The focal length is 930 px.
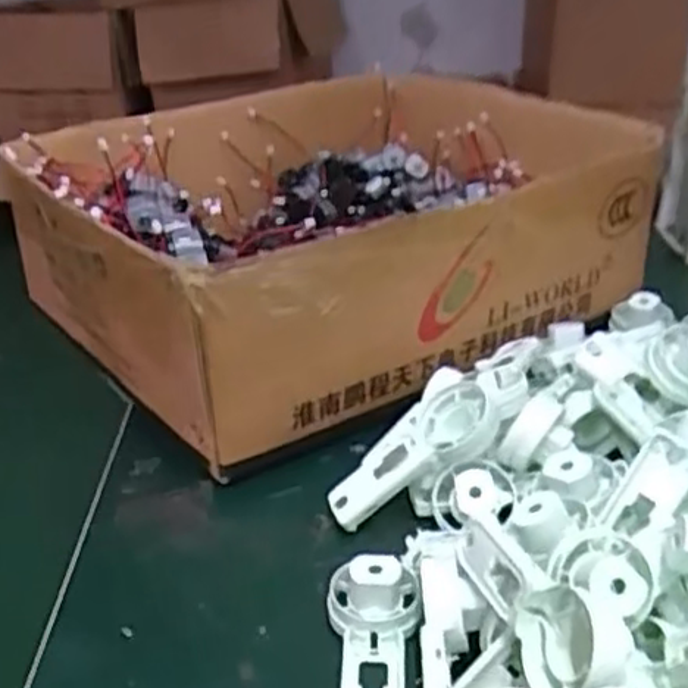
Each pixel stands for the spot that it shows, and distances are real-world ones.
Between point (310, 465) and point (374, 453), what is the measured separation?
0.058m

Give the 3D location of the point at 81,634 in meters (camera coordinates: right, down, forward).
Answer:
(-0.113, 0.125, 0.395)

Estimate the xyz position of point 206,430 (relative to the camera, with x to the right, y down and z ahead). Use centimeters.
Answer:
(-7.1, 4.5, 48.0)

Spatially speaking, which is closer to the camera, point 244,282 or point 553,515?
point 553,515

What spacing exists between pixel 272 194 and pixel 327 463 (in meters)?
0.324

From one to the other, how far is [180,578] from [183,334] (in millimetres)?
117

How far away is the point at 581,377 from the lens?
20.29 inches

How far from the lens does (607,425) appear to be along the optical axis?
500 mm

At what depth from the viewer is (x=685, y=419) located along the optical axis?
0.406 m

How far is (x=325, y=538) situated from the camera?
0.457 meters

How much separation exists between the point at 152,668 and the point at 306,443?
16.4 centimetres

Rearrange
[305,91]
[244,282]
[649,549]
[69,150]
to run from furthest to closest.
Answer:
[305,91], [69,150], [244,282], [649,549]

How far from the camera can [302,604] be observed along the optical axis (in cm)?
40.8

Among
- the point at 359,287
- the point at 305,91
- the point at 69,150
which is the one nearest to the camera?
the point at 359,287

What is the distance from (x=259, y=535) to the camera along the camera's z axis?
18.01 inches

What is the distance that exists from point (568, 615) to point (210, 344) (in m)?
0.213

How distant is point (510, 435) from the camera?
44.0 centimetres

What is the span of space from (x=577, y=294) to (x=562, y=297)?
0.046 ft

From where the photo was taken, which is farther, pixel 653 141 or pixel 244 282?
pixel 653 141

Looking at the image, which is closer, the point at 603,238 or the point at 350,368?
the point at 350,368

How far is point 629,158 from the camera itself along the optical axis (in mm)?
579

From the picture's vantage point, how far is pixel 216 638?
39.4 cm

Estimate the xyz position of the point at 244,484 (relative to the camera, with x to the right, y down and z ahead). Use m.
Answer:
(-0.054, 0.076, 0.499)
